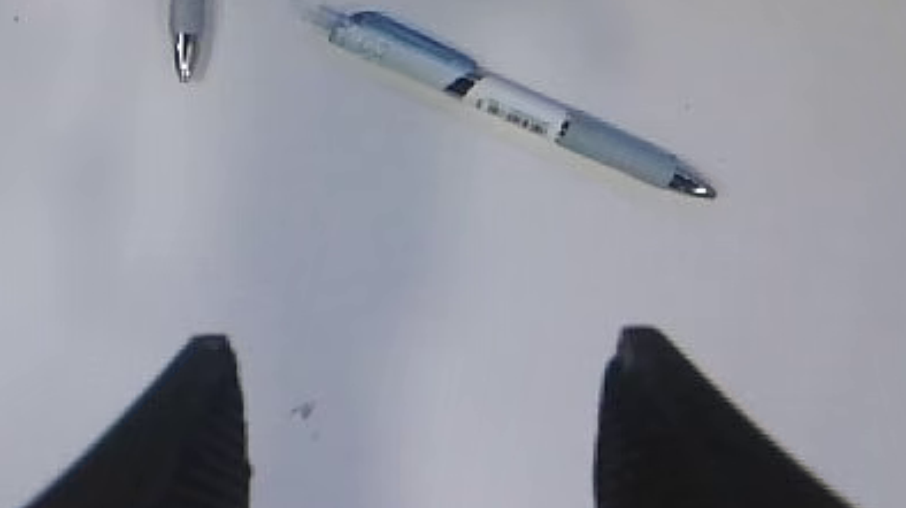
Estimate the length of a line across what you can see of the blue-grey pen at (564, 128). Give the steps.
Actual span ≈ 14.5 cm
Endpoints: (316, 8), (705, 197)
Span in pixels = √((705 − 316)² + (197 − 8)²) = 432 px
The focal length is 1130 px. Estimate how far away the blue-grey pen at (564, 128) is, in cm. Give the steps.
Depth = focal length × actual span ÷ span in pixels = 1130 × 14.5 ÷ 432 = 37.9 cm
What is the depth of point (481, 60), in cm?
38.3
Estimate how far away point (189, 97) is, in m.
0.383
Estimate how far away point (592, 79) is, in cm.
38.2
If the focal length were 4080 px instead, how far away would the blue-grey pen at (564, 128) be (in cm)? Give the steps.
Depth = focal length × actual span ÷ span in pixels = 4080 × 14.5 ÷ 432 = 136.9 cm
